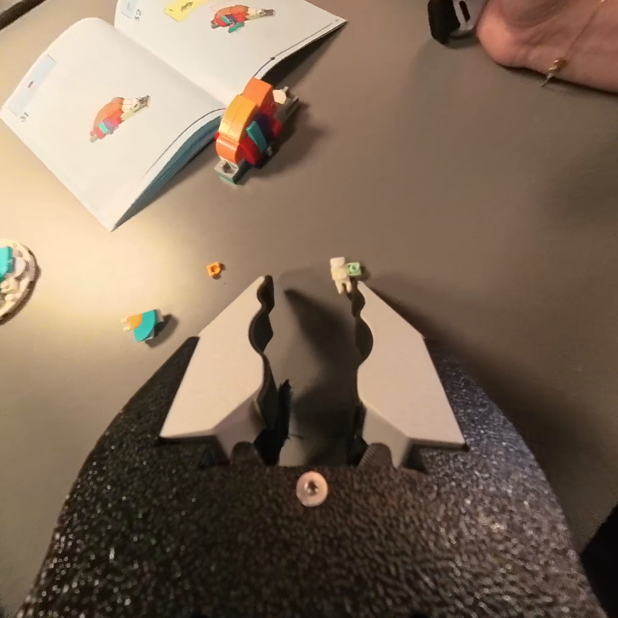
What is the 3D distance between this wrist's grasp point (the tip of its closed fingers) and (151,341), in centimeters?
10.2

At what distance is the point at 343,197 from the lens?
171 mm

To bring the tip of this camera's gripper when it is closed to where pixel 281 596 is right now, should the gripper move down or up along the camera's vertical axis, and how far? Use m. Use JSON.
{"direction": "down", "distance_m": 0.057}

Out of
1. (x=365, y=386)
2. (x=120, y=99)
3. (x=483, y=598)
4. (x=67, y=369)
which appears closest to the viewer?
(x=483, y=598)

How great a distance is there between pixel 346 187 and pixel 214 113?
0.11 meters

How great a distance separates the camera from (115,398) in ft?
0.49

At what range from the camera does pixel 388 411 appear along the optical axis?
6.8 cm

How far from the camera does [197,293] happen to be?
0.535 ft

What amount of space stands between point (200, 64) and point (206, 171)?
94 millimetres

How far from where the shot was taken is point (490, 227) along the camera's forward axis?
156 mm

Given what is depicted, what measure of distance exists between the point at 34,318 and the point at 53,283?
0.03 meters

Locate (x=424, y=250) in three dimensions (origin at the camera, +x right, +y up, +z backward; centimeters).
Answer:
(7.0, 3.5, -15.7)

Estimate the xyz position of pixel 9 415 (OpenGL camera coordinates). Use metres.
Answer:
(-0.178, -0.063, -0.154)

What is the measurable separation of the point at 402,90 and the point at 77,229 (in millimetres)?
254

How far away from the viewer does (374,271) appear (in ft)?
0.51

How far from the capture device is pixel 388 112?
0.606 ft

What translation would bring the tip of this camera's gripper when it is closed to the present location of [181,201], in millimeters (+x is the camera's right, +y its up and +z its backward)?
(-90, 60, -30)

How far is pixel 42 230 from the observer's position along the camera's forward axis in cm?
18.6

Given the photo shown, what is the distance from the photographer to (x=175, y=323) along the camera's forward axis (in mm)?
160

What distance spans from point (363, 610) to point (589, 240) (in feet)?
0.68

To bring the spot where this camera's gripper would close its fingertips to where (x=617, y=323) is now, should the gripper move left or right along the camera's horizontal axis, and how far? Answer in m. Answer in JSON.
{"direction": "right", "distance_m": 0.162}

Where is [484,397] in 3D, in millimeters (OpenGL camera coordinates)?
(49, -25, -72)

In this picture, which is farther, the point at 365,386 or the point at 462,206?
the point at 462,206

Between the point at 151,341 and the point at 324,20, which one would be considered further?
the point at 324,20

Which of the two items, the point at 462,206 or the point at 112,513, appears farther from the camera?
the point at 462,206

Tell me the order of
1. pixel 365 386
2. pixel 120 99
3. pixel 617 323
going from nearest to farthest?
pixel 365 386
pixel 617 323
pixel 120 99
